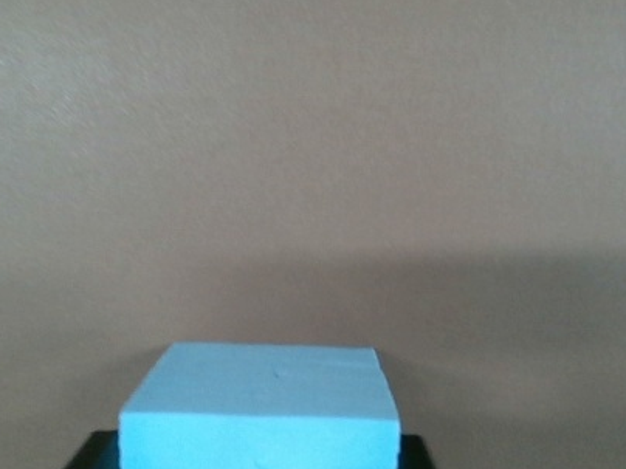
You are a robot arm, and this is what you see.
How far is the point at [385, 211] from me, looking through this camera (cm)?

18.4

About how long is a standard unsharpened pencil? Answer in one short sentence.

A standard unsharpened pencil is about 19 centimetres long.

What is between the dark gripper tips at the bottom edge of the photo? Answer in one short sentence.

A light blue block is between the dark gripper tips.

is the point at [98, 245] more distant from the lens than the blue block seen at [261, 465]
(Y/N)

Y

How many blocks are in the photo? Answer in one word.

One

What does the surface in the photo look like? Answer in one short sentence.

It is a plain, smooth, brownish-grey surface.

